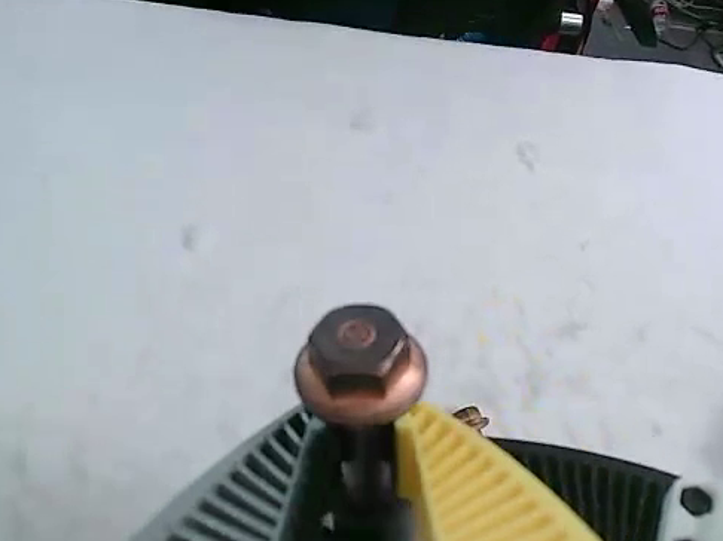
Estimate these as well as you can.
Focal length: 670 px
The bolt @ (360,354) lies at roughly 5 inches from the camera.
The point at (274,253) lies at roughly 15 inches from the camera.
The point at (67,335) lies at roughly 13 inches from the camera.
